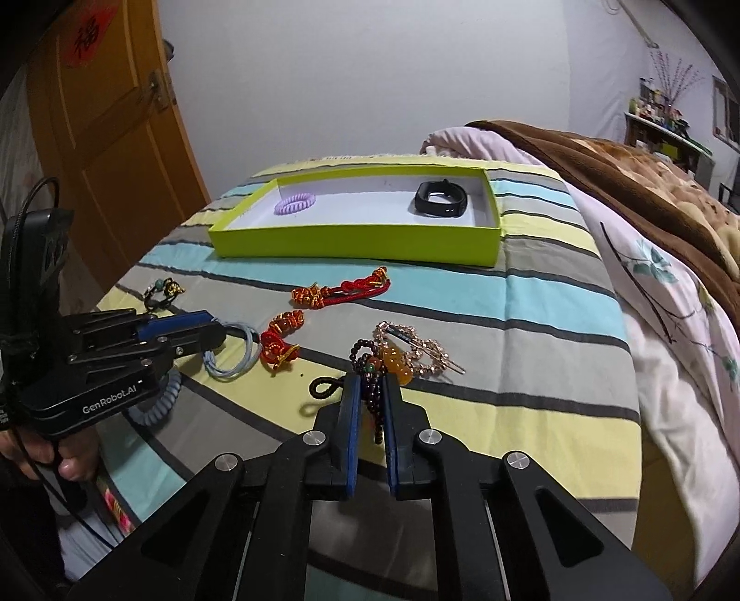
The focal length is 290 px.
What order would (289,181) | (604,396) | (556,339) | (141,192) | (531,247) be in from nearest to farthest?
1. (604,396)
2. (556,339)
3. (531,247)
4. (289,181)
5. (141,192)

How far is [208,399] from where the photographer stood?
155 millimetres

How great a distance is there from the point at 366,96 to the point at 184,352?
1356mm

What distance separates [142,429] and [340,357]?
0.503 ft

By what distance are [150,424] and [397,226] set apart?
0.739 ft

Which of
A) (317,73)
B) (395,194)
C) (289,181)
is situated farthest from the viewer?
(317,73)

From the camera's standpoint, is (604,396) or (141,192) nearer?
(604,396)

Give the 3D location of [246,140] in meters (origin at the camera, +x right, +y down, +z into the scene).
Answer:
(-0.586, -0.821, 1.103)

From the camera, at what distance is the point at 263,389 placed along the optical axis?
157 mm

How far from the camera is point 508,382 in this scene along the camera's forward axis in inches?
5.38

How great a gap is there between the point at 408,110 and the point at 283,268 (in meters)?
1.292

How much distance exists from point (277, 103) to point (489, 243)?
131.5 centimetres

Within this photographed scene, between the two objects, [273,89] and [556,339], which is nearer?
[556,339]

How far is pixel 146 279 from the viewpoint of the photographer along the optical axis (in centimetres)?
29.2

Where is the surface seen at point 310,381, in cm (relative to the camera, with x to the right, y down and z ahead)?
(-3.3, 4.1, 15.8)

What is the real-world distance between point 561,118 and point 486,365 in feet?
6.230

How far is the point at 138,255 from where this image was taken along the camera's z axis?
3.519 ft

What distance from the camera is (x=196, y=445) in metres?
0.131

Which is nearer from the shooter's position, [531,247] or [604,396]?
[604,396]

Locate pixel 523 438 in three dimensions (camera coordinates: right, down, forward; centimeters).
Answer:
(7.5, 6.2, 11.3)

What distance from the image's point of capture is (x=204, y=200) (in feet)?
3.106

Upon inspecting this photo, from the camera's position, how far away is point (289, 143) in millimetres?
1157

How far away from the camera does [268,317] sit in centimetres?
20.3
